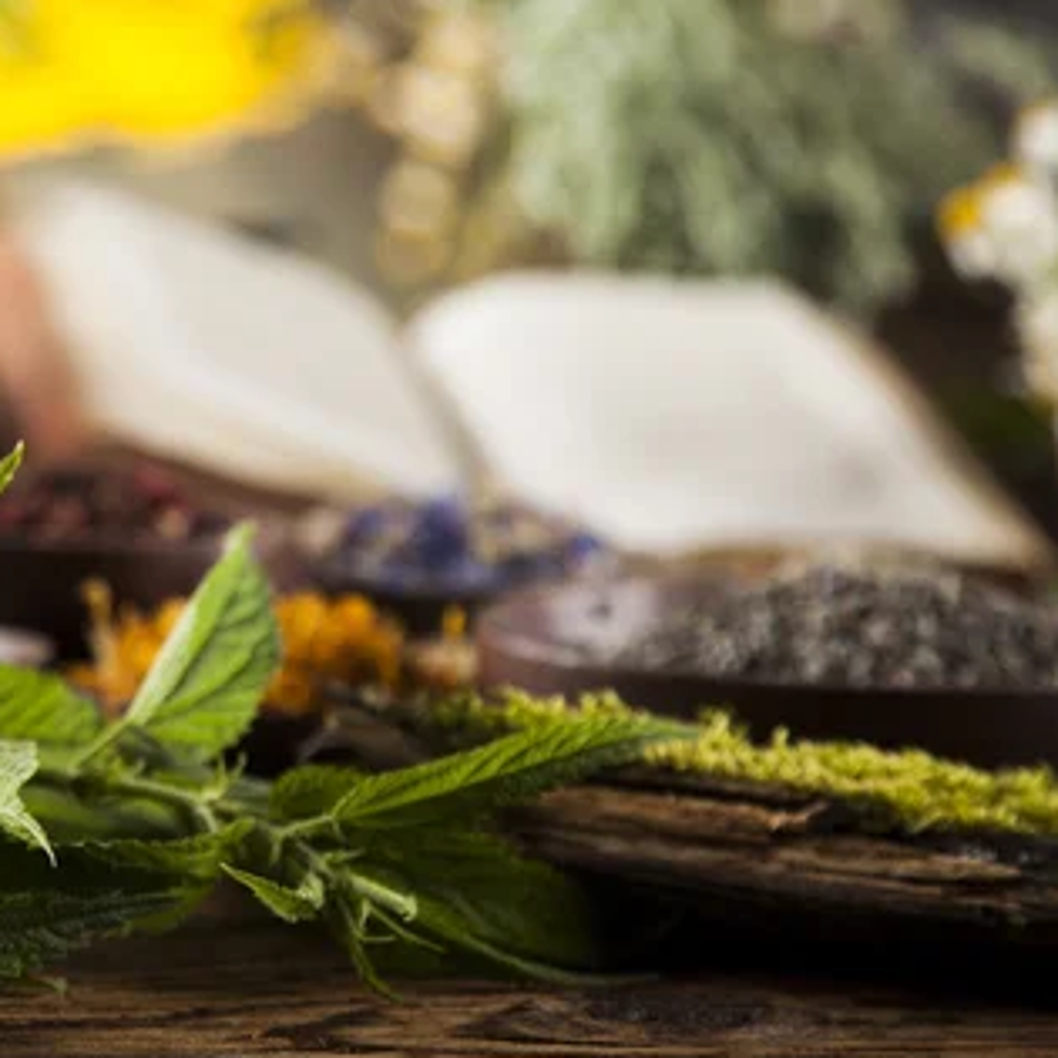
> From the white book page at (707, 421), how far is the open book at (471, 387) (mm)? Just the number.
72
